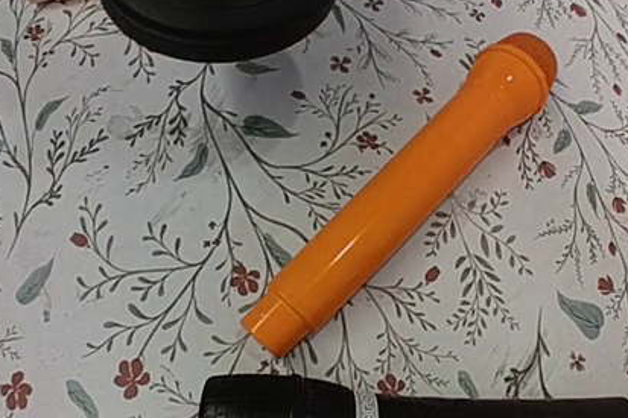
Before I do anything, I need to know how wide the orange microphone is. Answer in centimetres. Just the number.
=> 3.0
